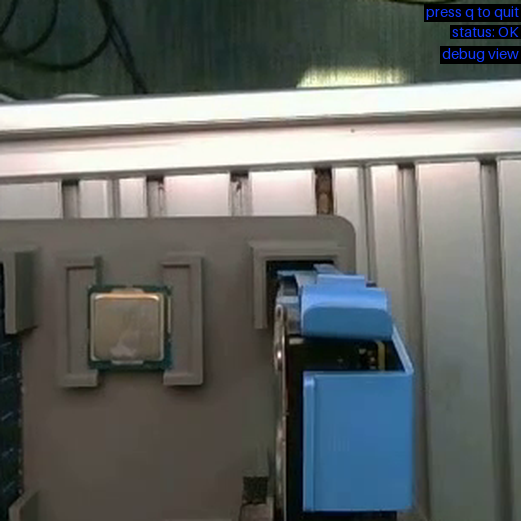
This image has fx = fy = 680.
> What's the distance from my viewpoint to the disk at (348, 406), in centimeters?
Around 11.0 centimetres.
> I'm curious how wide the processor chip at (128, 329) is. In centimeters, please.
Around 3.5 centimetres, I'd say.
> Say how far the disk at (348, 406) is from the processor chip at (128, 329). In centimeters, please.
Straight line: 20.5 centimetres.
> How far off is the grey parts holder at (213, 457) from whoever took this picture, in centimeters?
I'd say 31.2 centimetres.
